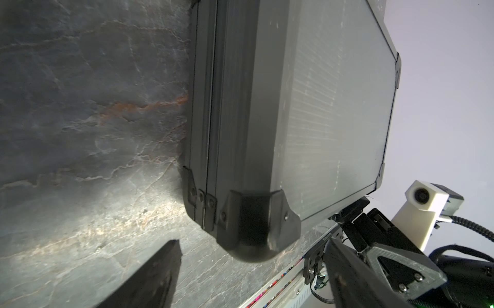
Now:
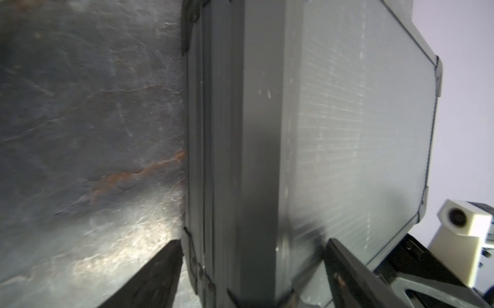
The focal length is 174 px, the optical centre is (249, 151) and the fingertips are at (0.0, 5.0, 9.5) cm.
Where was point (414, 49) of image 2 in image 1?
[382, 41]
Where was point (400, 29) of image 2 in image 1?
[374, 22]
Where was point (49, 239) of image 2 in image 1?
[56, 151]
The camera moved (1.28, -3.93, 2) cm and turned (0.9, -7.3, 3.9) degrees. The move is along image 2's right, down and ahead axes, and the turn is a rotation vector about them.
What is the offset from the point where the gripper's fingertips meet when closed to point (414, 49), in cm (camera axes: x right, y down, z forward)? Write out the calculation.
Same point in image 1: (382, 41)
Lens distortion: small
Corrected for the turn = (382, 41) rotated by (-0.9, 7.3, -3.9) degrees = (410, 22)
Parallax in y = 22 - 49 = -27 px
Pixels from centre = 22 - 151 = -129 px
Depth = (focal length × move down - pixels from centre × move ahead) / parallax = (174 × (-3.93) - (-129) × 2) / (-27) = (-683.82 - (-258)) / (-27) = -425.82 / (-27) = 15.8 cm
Right of the camera ≈ 15.1 cm
Down from the camera ≈ -8.8 cm
Offset = (right, down, depth) - fingertips = (15.1, -8.8, 15.8) - (0.0, 5.0, 9.5) = (15.1, -13.8, 6.3) cm
If I closed now, would that point be between the fingertips? no
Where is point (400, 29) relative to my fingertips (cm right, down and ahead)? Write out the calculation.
Same point in image 1: (374, 22)
Lens distortion: small, but non-square pixels can throw off triangulation
Depth ≈ 12.9 cm
Right of the camera ≈ 11.3 cm
Down from the camera ≈ -8.6 cm
Offset = (right, down, depth) - fingertips = (11.3, -8.6, 12.9) - (0.0, 5.0, 9.5) = (11.3, -13.6, 3.4) cm
If I closed now, would that point be between the fingertips? no
